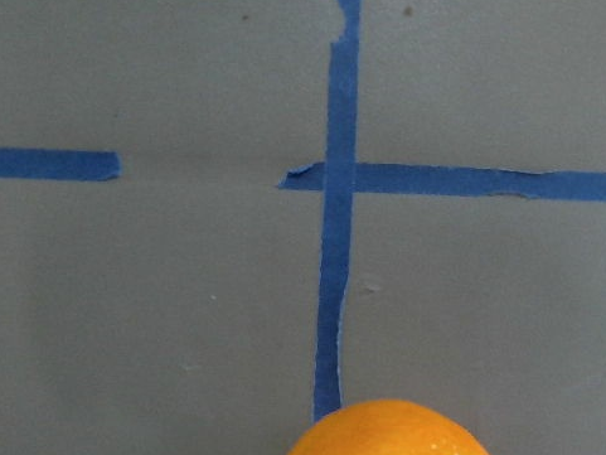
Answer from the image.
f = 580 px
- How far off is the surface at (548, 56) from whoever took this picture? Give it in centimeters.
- ~19.4 cm
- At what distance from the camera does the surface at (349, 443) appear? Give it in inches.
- ~6.0 in
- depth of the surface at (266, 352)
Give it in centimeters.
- ~19.3 cm
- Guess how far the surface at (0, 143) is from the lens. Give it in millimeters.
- ~196 mm
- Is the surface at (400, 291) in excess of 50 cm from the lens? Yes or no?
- No
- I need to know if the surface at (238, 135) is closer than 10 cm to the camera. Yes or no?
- No
